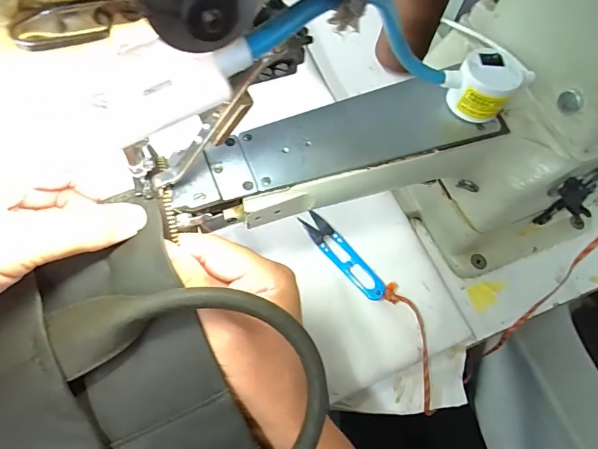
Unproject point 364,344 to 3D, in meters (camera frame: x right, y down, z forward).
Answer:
(0.054, 0.099, 0.337)

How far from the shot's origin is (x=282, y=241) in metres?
0.370

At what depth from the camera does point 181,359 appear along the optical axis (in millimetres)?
202

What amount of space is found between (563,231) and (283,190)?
0.321 metres

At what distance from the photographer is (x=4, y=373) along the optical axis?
0.195 meters

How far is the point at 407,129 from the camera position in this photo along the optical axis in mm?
264

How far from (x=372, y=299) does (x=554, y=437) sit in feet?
1.371

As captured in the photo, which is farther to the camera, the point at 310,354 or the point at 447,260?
the point at 447,260

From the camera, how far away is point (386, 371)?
332 mm

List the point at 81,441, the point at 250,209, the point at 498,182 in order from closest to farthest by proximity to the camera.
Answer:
the point at 81,441, the point at 250,209, the point at 498,182

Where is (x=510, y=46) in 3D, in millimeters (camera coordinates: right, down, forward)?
(148, -124, 285)

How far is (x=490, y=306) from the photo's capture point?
1.247 feet

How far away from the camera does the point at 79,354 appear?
0.627 ft

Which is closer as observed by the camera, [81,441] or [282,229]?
[81,441]

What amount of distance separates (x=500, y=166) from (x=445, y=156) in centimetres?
5.4

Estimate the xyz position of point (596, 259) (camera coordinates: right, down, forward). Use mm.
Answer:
(292, 34, 400)

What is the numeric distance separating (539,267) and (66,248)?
15.94 inches

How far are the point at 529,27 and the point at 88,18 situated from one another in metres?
0.278

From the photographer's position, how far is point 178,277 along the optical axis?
0.669 ft

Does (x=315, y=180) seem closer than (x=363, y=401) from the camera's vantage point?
Yes

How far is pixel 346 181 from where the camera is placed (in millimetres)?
254

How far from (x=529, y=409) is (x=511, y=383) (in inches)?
1.55

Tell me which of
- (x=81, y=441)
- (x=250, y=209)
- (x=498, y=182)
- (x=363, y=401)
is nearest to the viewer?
(x=81, y=441)
